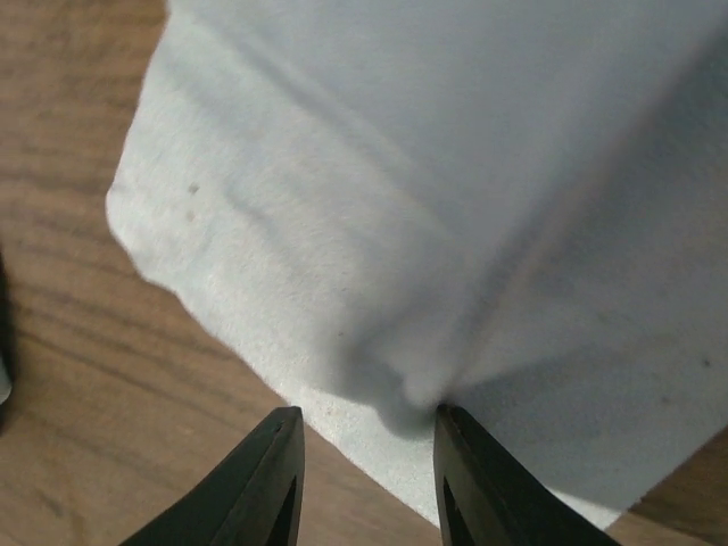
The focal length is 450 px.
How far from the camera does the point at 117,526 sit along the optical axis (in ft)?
0.573

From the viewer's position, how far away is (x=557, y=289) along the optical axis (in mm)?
77

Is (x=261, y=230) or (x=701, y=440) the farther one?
(x=261, y=230)

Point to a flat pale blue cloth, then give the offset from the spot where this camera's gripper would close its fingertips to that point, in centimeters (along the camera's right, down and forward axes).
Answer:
(456,171), offset (1.5, -5.2, -1.8)

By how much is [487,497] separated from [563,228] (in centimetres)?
4.4

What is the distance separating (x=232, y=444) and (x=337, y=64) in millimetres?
105

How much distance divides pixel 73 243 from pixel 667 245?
0.143 meters

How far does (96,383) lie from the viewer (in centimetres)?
14.7

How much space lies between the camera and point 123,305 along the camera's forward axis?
127 millimetres

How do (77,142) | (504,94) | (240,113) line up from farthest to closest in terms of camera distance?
1. (77,142)
2. (240,113)
3. (504,94)

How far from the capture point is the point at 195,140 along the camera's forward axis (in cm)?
9.7

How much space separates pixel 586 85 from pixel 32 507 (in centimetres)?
26.8

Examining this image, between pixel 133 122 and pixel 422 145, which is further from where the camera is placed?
pixel 133 122

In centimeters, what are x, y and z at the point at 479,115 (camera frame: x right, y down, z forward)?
(1.9, -2.6, 7.3)

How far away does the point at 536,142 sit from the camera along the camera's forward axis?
71mm

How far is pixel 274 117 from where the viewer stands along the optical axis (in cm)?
8.8

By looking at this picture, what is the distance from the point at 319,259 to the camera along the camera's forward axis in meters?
0.095

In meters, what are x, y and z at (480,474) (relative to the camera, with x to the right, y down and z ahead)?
(0.018, 0.031, 0.067)
